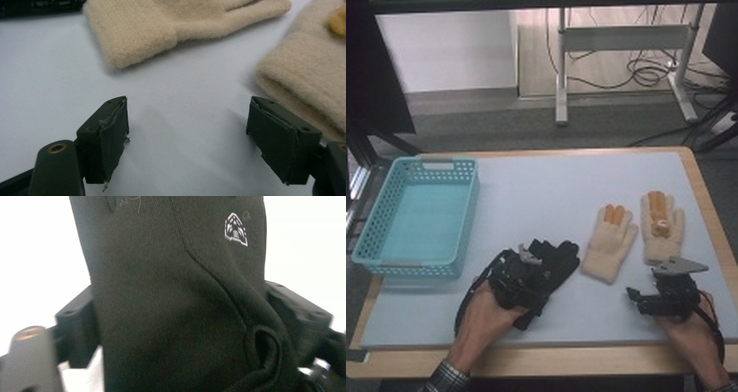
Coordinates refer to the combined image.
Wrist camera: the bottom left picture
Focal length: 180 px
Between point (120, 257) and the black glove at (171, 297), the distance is 0.03 m.
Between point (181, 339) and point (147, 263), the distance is 0.03 m.
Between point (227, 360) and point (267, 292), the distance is 0.04 m.
